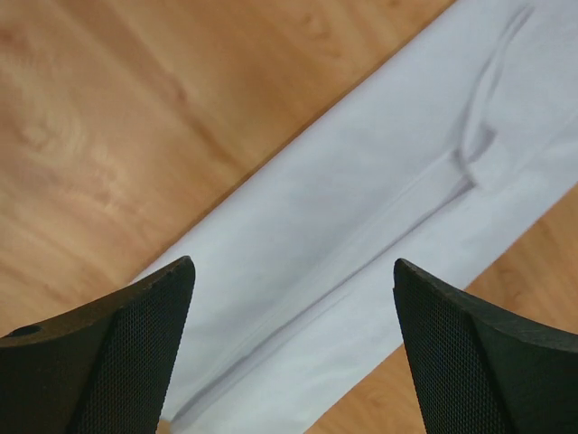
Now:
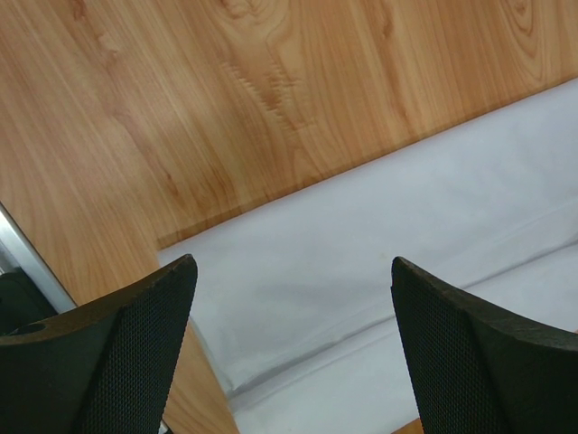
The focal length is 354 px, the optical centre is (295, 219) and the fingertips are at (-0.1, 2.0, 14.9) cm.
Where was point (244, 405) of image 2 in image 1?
[181, 426]
